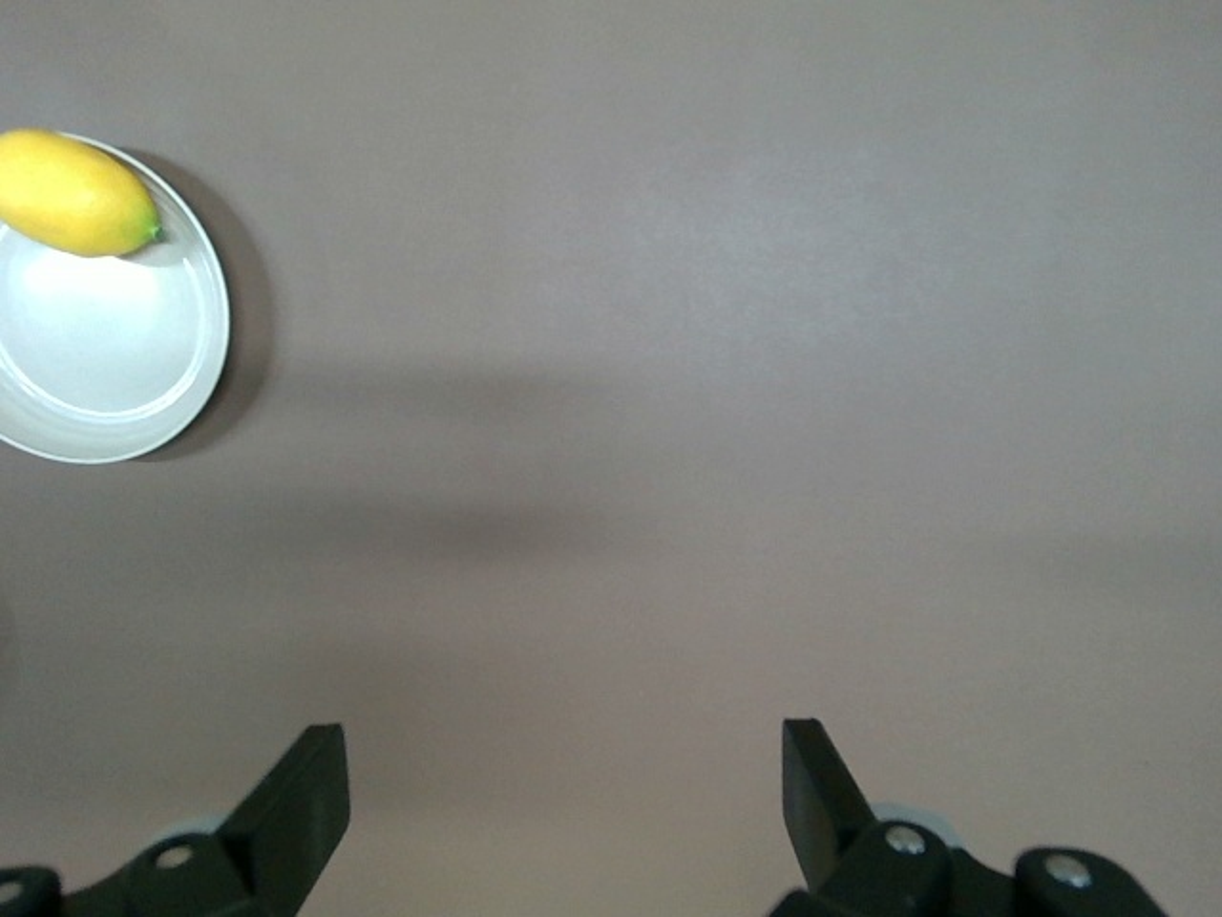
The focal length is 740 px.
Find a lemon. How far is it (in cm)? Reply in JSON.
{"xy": [69, 195], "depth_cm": 40.2}
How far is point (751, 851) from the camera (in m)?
0.545
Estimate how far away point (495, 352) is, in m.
0.476
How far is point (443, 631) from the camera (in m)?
0.516
